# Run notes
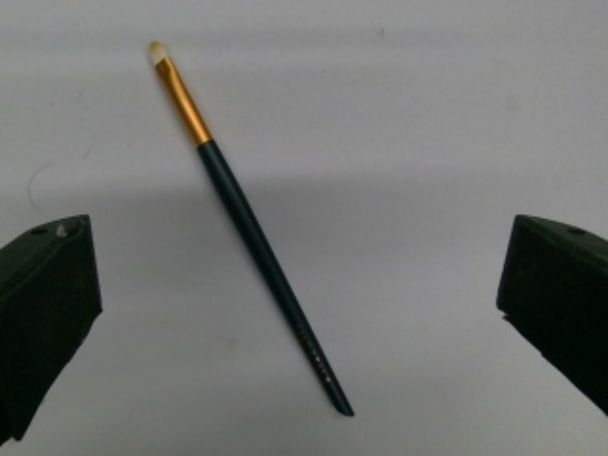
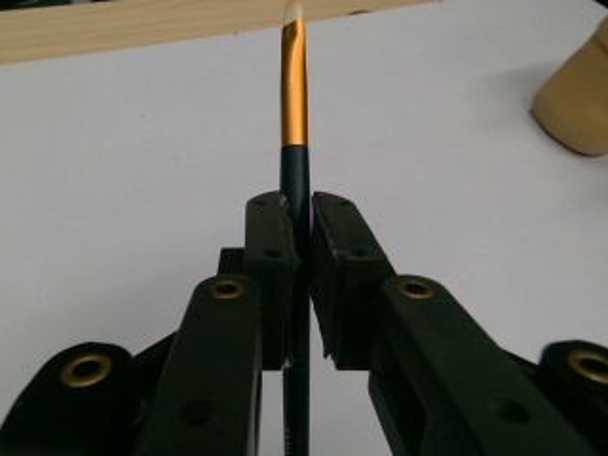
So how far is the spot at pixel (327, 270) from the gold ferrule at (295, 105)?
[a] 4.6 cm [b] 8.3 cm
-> a
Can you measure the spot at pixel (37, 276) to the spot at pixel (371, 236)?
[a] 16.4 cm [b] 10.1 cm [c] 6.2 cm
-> a
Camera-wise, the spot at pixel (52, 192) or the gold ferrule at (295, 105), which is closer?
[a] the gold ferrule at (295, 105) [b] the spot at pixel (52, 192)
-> a
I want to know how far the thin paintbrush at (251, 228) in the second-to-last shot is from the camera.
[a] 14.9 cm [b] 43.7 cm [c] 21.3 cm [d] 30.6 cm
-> a
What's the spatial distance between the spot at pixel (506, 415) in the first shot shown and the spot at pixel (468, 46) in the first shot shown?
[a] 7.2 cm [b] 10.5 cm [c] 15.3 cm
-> c
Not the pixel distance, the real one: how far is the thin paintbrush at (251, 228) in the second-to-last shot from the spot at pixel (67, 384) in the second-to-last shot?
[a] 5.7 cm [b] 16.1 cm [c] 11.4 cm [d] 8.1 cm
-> d
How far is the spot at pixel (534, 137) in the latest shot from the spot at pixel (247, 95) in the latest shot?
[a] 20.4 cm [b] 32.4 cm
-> a
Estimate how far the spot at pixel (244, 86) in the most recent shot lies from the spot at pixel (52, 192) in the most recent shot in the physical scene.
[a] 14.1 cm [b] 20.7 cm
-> a
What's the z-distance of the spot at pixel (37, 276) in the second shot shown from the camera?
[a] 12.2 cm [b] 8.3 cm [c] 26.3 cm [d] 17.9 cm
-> d
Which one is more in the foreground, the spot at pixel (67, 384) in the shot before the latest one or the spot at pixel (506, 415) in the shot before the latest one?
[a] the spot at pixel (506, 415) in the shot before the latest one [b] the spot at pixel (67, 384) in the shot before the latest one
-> b
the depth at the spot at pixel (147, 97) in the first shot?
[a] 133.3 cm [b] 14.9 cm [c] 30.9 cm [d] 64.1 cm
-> b
